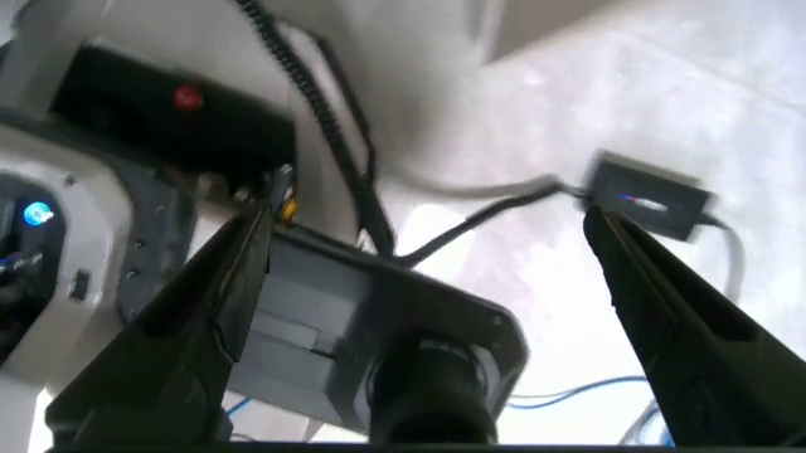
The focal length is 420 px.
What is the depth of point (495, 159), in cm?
74.1
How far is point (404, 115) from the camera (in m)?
0.728
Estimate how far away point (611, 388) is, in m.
0.876
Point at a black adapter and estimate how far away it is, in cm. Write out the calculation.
Position in the image: (634, 189)
Edges: (590, 177), (702, 215)
Size in pixels = √((702 - 590)² + (215 - 177)²) = 118 px
Physical size ≈ 20.8 cm
Distance from the camera = focal length · physical size / size in pixels = 420 · 20.8 / 118 = 74.0 cm
